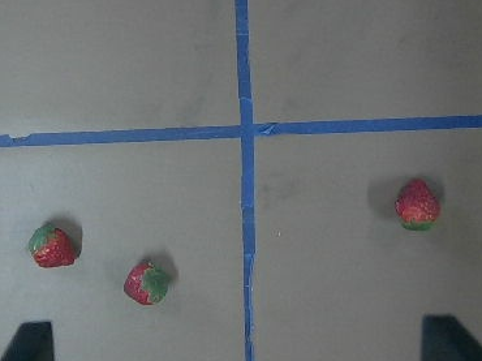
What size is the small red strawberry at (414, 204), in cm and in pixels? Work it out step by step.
Actual span ≈ 3.5 cm
Opposite edges: (403, 187), (429, 227)
Span in pixels = √((429 − 403)² + (227 − 187)²) = 48 px
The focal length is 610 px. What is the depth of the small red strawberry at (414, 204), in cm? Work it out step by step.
Distance = focal length × actual span ÷ span in pixels = 610 × 3.5 ÷ 48 = 44.5 cm
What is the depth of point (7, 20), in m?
0.472
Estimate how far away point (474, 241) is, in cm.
49.0
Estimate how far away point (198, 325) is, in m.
0.499
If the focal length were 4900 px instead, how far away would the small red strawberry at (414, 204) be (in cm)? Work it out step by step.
Distance = focal length × actual span ÷ span in pixels = 4900 × 3.5 ÷ 48 = 357.3 cm
